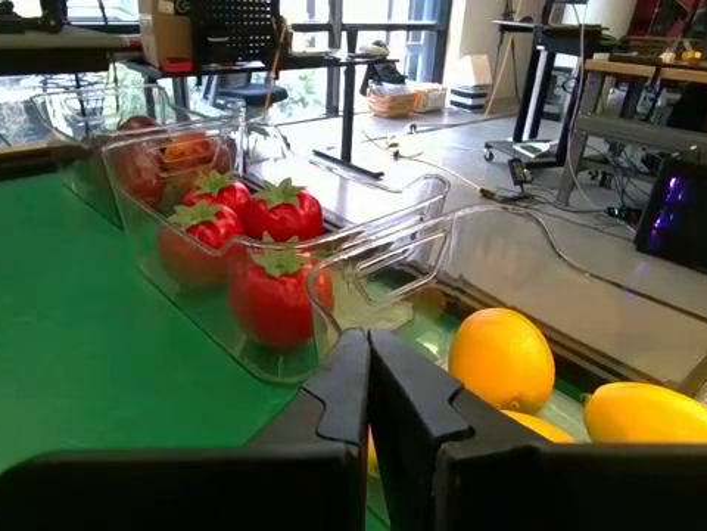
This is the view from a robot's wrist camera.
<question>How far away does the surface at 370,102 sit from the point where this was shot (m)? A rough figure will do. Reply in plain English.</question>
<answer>The surface at 370,102 is at a depth of 4.98 meters.</answer>
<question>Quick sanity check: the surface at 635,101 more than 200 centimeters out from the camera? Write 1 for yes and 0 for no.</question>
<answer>1</answer>
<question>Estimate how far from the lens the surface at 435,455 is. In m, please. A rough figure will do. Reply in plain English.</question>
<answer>Along the camera's viewing axis, the surface at 435,455 is 0.06 meters out.</answer>
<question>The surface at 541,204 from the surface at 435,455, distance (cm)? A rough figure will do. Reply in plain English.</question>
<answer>The distance from the surface at 541,204 to the surface at 435,455 is 329 centimeters.</answer>
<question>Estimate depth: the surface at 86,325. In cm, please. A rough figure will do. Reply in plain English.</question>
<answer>The estimated depth of the surface at 86,325 from the camera is 34 centimeters.</answer>
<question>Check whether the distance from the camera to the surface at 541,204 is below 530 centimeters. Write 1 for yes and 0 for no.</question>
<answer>1</answer>
